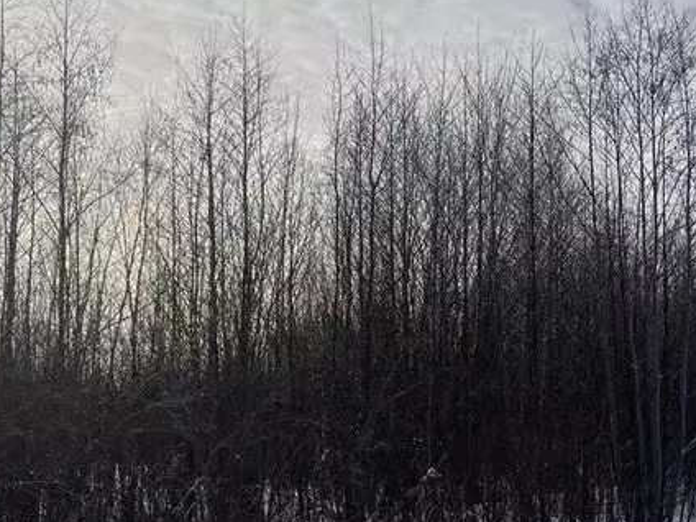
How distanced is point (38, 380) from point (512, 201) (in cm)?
563

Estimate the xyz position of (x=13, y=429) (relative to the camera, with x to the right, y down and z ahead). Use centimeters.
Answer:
(-190, 98, 696)

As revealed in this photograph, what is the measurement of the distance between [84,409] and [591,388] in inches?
195

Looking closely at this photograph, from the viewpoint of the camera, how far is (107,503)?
7.22 metres

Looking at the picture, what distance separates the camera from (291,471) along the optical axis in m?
8.41

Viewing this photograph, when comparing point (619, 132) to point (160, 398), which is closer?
point (160, 398)

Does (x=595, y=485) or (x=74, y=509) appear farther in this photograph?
(x=595, y=485)

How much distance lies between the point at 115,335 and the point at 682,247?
16.2ft

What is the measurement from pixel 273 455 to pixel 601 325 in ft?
12.1

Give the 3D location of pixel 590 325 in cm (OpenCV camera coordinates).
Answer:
(227, 60, 1060)

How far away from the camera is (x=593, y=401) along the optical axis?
1034 centimetres

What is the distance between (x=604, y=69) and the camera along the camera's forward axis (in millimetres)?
10163

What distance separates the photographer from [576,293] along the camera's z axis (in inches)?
435

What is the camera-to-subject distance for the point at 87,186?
13725 millimetres

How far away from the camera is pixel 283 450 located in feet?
26.8

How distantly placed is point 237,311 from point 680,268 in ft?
12.9

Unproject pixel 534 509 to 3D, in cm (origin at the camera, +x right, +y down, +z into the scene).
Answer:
(158, 212, 957)

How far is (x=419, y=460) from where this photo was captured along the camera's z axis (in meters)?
10.3

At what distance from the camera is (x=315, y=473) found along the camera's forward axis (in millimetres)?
8685

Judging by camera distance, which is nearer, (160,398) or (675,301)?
(160,398)

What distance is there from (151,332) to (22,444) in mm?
1862
